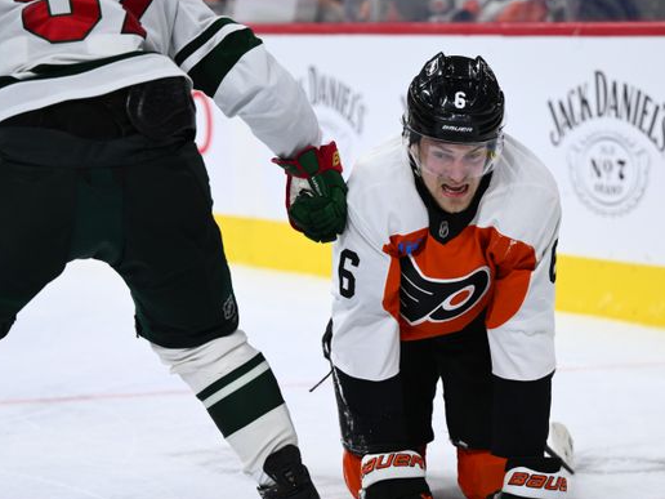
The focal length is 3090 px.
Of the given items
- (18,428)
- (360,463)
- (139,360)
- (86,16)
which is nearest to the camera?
(86,16)

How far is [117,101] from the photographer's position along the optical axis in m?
4.67

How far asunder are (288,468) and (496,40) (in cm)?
606

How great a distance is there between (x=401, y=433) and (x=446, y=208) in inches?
17.1

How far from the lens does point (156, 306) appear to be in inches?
191

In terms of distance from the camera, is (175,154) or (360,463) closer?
(175,154)

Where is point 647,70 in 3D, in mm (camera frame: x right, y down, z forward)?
(1002, -570, 9839)

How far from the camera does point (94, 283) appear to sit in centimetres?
1212

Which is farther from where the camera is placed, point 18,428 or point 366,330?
point 18,428

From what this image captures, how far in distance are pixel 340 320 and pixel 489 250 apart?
0.31m

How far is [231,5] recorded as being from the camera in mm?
13805

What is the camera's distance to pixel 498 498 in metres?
5.36

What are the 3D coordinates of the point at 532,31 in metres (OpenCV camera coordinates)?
(0.69, -0.75, 10.63)

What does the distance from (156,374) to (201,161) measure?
11.6ft

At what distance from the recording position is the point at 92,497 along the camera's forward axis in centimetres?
606

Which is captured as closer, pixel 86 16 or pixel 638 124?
pixel 86 16

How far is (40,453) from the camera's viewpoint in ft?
22.3

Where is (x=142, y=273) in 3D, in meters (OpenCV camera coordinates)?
(-0.30, 0.04, 4.79)

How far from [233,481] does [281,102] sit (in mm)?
1452

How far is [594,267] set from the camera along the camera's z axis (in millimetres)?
10292

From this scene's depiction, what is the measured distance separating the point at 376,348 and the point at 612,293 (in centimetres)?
493

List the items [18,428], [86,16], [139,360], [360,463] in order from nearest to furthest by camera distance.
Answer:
[86,16] → [360,463] → [18,428] → [139,360]

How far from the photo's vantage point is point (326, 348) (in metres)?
5.88
